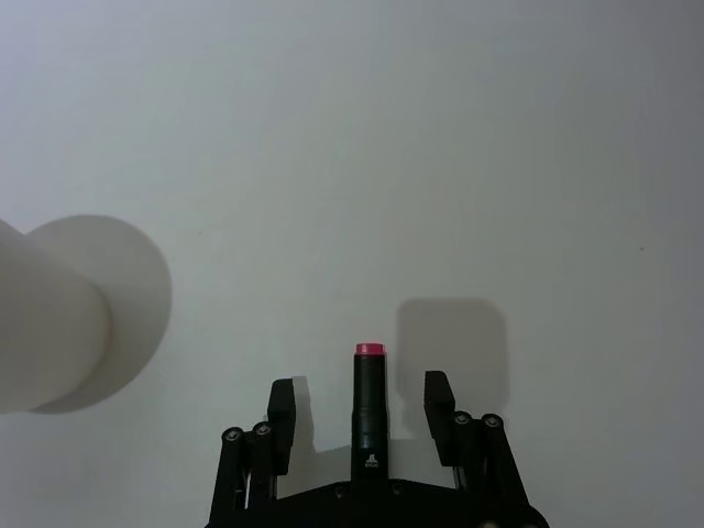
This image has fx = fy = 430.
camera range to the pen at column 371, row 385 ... 184 mm
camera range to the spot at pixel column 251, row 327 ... 201 mm
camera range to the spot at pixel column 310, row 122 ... 230 mm
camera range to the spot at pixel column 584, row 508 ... 188 mm
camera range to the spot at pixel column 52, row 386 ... 174 mm
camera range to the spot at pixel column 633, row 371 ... 204 mm
